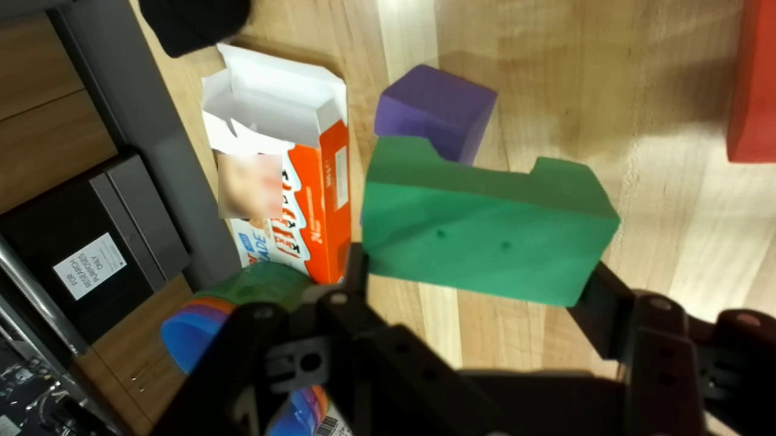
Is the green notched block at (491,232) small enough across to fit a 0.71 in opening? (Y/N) N.
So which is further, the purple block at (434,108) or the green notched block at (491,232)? purple block
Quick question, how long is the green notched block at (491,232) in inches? 2.9
